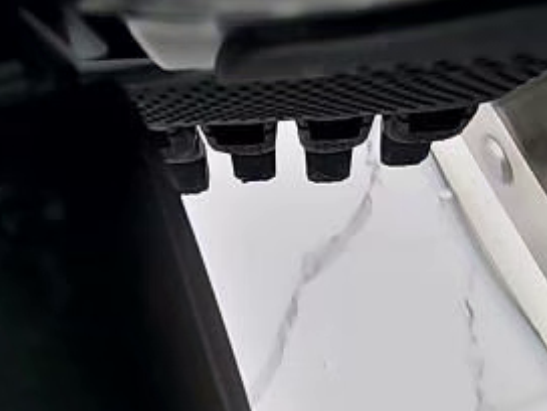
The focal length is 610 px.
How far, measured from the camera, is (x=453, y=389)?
42.7cm

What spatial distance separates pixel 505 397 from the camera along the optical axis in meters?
0.420

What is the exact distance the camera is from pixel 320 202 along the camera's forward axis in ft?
1.564

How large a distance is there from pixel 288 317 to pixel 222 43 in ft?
1.353

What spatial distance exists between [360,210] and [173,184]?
41.2 centimetres

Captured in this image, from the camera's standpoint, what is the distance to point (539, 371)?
16.60 inches

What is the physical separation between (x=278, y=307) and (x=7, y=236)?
0.422 meters

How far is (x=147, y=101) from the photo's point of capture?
0.271ft

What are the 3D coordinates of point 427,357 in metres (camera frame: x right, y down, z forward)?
(0.113, 0.112, 0.436)

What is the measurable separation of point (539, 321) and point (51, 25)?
42.2 cm

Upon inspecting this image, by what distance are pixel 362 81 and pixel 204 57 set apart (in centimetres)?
2.5

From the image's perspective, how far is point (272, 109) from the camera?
0.300 feet

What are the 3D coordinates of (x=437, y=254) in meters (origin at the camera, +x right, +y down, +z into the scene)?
(0.122, 0.037, 0.453)

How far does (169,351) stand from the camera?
0.056 metres

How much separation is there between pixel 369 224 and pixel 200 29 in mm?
417

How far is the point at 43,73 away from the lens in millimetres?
54

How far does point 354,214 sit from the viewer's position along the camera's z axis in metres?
0.470

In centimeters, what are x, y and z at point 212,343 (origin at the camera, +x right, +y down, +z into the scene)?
(-0.7, 1.5, 6.4)
